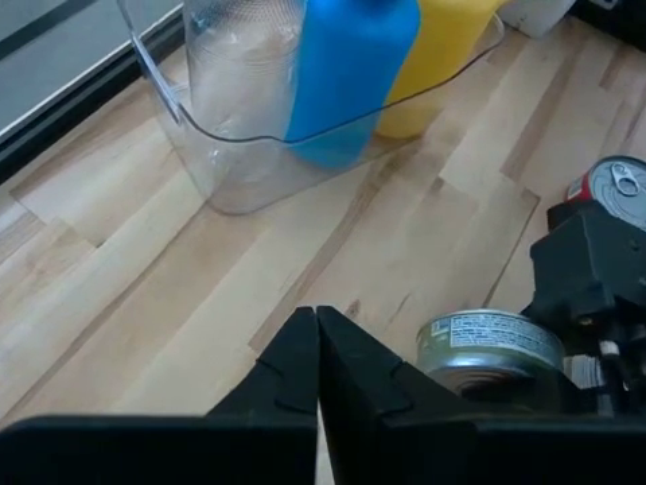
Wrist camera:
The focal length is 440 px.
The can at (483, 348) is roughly 4.1 cm across.
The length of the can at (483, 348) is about 7.5 cm.
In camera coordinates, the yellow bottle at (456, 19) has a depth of 28.5 cm.
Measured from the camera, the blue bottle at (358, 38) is 26.0 cm away.
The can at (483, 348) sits 24.2 cm from the camera.
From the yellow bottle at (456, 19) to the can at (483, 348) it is 21.1 cm.
